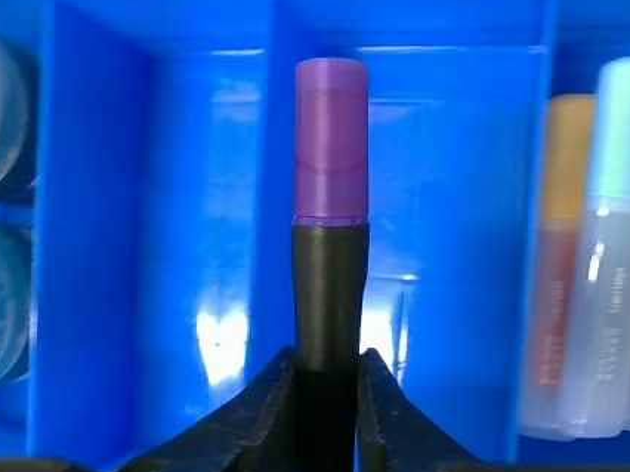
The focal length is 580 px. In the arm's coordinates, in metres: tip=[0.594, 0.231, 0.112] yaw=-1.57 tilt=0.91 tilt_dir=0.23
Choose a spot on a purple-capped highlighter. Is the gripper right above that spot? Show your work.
Purple-capped highlighter: at (329, 233)
Where the gripper would land: (328, 361)
Offset right in the picture ≈ 0.012 m
Offset up in the picture ≈ 0.030 m
Picture right, in the arm's axes = (cos(yaw), sin(yaw)) = (cos(-1.57), sin(-1.57)) = (0.001, -1.000)
Picture up, in the arm's axes = (-sin(yaw), cos(yaw)) = (1.000, 0.001)
Move = offset right × picture right + offset up × picture up = 0.012 × (0.001, -1.000) + 0.030 × (1.000, 0.001) = (0.030, -0.012) m
New position = tip + move = (0.594, 0.231) + (0.030, -0.012) = (0.624, 0.219) m
Length of the move = √(0.030² + (-0.012)²) = 0.032 m
Lined up (within 0.02 m)? 0.032 ≥ 0.02, so no
